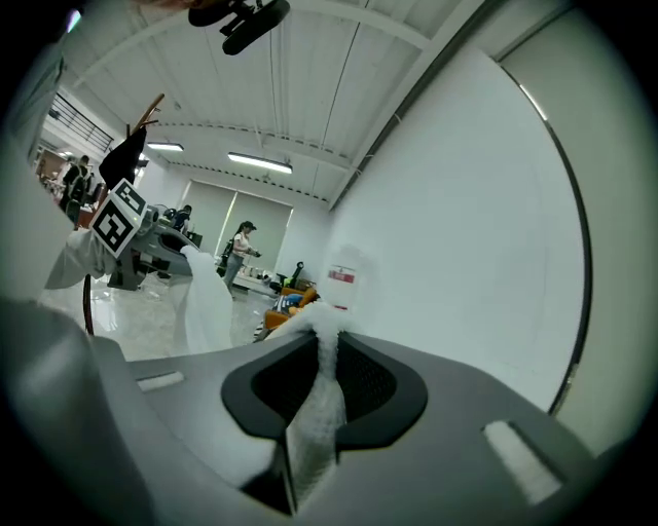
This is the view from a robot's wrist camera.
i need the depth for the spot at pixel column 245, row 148 Approximately 2.39 m.
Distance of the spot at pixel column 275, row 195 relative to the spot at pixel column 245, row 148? Roughly 1.58 m in a straight line.
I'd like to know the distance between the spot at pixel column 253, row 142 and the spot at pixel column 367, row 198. roughly 2.05 m
